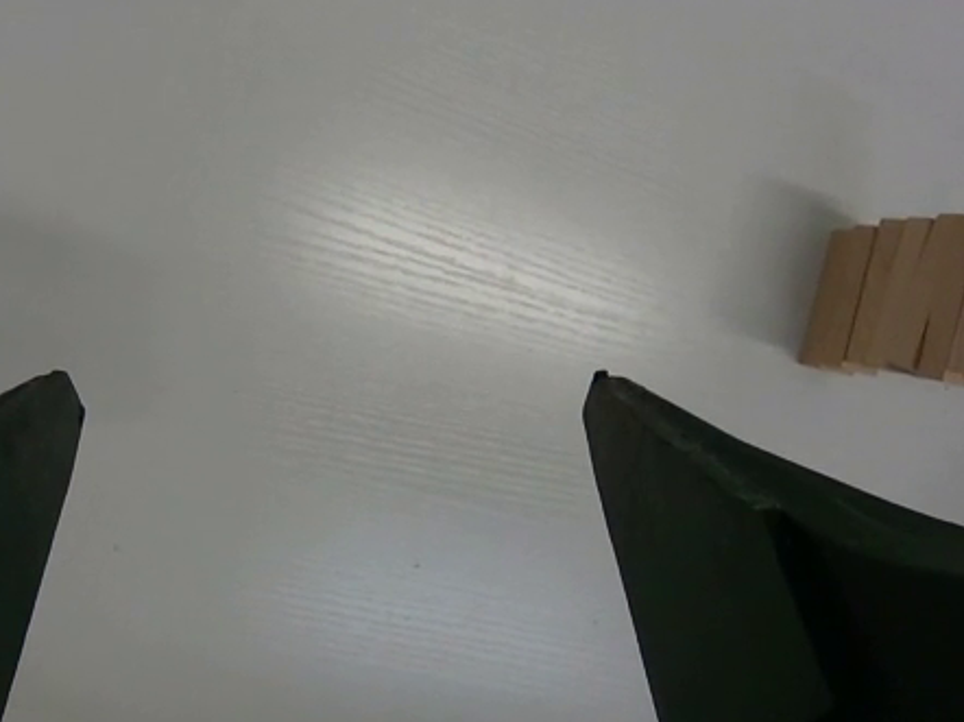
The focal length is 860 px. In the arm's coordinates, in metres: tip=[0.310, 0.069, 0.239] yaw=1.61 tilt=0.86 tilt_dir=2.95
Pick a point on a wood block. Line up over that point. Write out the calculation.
Wood block: pixel (849, 247)
Where the gripper would land: (216, 310)
Gap right in the picture ≈ 0.323 m
Gap up in the picture ≈ 0.024 m
Picture right, in the arm's axes = (cos(yaw), sin(yaw)) = (cos(1.61), sin(1.61)) = (-0.039, 0.999)
Picture up, in the arm's axes = (-sin(yaw), cos(yaw)) = (-0.999, -0.039)
Move = gap right * picture right + gap up * picture up = 0.323 * (-0.039, 0.999) + 0.024 * (-0.999, -0.039) = (-0.037, 0.322) m
Goal = tip + move = (0.310, 0.069) + (-0.037, 0.322) = (0.273, 0.391) m
Distance to move = sqrt((-0.037)^2 + 0.322^2) = 0.324 m
Lined up already (within 0.02 m)? 0.324 >= 0.02, so no
